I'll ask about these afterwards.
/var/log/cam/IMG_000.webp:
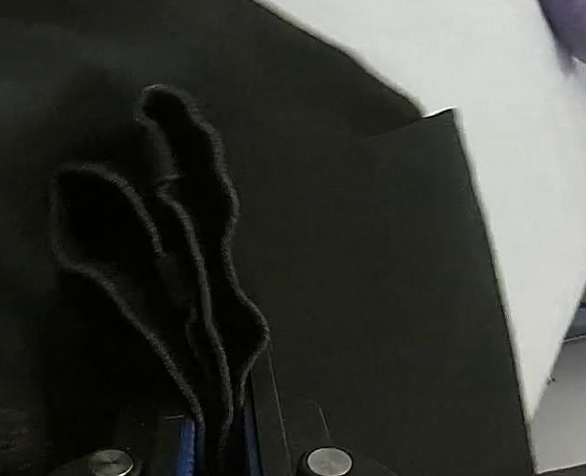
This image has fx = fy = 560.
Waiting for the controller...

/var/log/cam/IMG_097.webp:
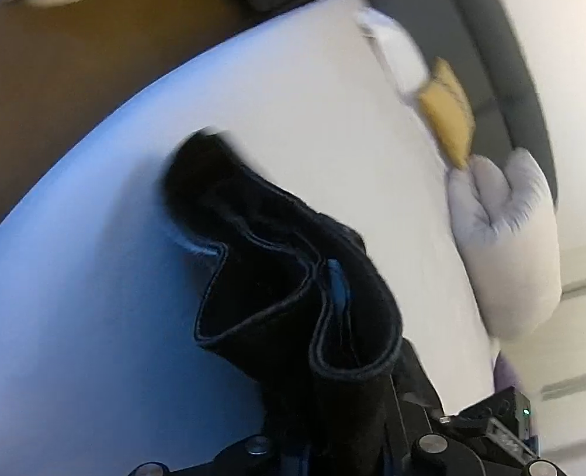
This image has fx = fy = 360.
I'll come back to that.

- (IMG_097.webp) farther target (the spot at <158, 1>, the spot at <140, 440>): The spot at <158, 1>.
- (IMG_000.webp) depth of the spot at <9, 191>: 0.116 m.
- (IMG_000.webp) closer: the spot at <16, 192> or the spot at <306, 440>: The spot at <306, 440>.
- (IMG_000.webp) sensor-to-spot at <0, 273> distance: 0.113 m.
